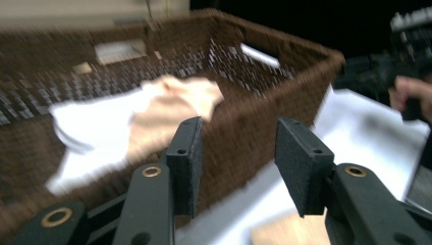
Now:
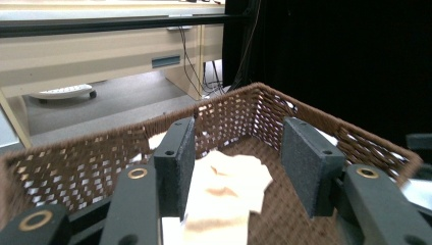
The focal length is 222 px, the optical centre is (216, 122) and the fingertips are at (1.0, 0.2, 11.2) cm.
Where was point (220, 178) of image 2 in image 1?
[172, 91]
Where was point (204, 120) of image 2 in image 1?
[156, 39]
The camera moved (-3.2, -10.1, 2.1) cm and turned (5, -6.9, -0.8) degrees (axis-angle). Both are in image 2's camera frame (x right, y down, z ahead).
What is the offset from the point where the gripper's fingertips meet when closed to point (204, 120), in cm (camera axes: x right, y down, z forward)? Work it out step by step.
Same point in image 1: (156, 39)
Lens distortion: small
With the camera's turn undone = (156, 39) rotated by (-5, 6.9, 0.8) degrees = (186, 62)
Parallax in y = 62 - 120 = -58 px
Pixels from centre = 62 - 122 = -60 px
Depth = (focal length * move down - pixels from centre * move ahead) / parallax = (222 * (-10.1) - (-60) * 2.1) / (-58) = (-2242.2 - (-126)) / (-58) = -2116.2 / (-58) = 36.5 cm
Right of the camera = (x - centre x) * depth / focal length = (204 - 216) * 36.5 / 222 = -2.0 cm
Down from the camera = (y - centre y) * depth / focal length = (120 - 122) * 36.5 / 222 = -0.3 cm
Offset = (right, down, depth) - fingertips = (-2.0, -0.3, 36.5) - (1.0, 0.2, 11.2) = (-3.0, -0.5, 25.3) cm
Between the fingers? no
